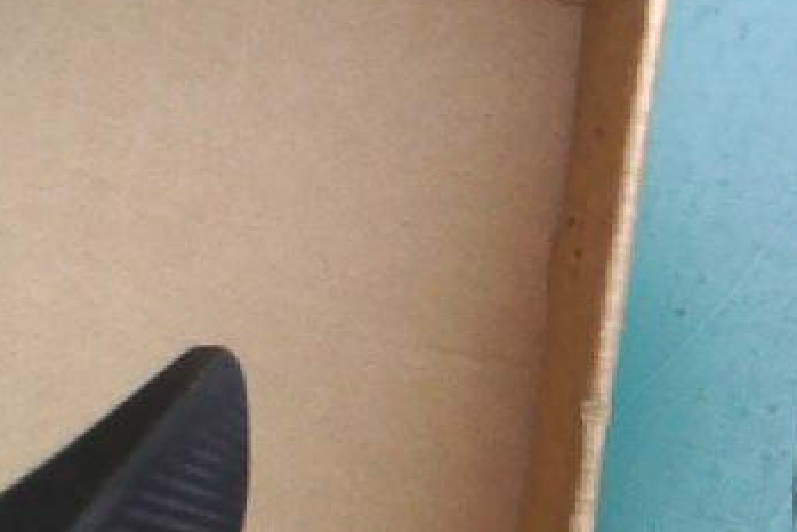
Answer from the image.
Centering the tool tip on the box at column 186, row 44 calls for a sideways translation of 8.3 centimetres left.
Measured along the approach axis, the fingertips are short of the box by 16.9 centimetres.
